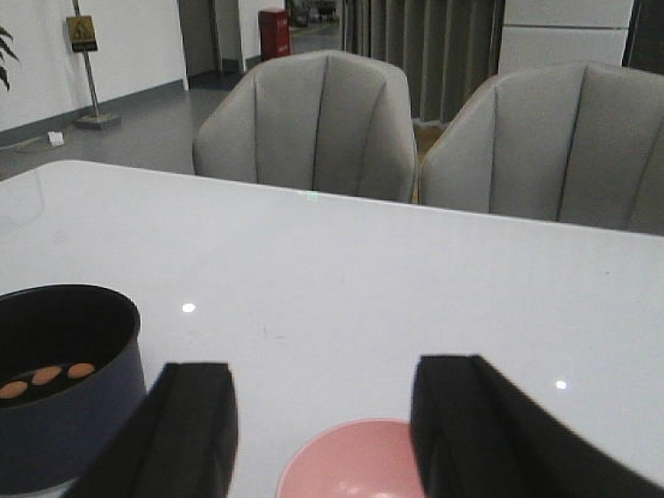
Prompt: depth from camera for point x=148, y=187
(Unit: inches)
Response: approximately 39.7 inches

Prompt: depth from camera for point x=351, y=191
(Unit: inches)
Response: approximately 48.9 inches

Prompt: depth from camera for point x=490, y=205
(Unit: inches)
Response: approximately 45.1 inches

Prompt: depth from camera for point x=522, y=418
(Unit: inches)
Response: approximately 3.2 inches

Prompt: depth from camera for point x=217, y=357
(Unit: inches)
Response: approximately 22.8 inches

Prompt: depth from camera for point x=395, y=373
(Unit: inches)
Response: approximately 21.9 inches

